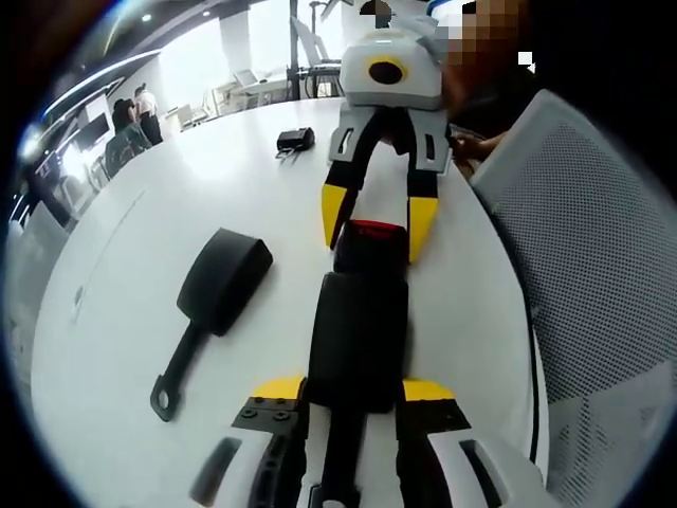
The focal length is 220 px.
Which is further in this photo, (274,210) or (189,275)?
(274,210)

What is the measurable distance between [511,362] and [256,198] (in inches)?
11.21

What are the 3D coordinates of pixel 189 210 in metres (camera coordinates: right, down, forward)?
(-0.201, -0.077, 0.222)

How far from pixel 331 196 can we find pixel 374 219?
0.05m

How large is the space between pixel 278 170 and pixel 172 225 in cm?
15.3

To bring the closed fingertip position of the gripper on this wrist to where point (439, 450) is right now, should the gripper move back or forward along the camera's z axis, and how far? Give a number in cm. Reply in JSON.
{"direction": "back", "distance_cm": 6.8}

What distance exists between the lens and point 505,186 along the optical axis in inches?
8.18

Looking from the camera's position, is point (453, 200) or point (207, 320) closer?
point (207, 320)

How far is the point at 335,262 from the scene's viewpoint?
6.06 inches

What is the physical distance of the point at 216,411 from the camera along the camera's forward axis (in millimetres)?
108

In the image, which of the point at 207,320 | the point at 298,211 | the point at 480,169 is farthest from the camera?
the point at 480,169

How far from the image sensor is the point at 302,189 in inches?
9.01

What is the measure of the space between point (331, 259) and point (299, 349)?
7.3 cm

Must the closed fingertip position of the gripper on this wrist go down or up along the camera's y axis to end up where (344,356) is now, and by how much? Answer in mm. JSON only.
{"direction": "up", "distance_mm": 19}

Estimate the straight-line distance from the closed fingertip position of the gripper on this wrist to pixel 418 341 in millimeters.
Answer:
49

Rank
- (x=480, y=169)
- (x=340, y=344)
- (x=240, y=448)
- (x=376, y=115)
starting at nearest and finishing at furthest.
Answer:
(x=240, y=448) < (x=340, y=344) < (x=376, y=115) < (x=480, y=169)

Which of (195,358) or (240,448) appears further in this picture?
(195,358)

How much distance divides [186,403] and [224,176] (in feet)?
0.93

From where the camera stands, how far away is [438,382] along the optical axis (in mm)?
121

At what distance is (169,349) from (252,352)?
7.9 centimetres

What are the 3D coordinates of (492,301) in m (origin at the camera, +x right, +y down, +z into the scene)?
(0.113, 0.023, 0.152)

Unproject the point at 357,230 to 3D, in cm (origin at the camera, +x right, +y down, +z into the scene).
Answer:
(0.5, -2.9, 15.3)

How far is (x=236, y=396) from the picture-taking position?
0.12m

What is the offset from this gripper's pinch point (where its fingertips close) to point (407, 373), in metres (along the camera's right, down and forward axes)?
(0.032, 0.004, 0.010)

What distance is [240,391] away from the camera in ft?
0.39

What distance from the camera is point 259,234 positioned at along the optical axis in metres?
0.19

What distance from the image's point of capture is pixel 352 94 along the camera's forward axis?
136mm
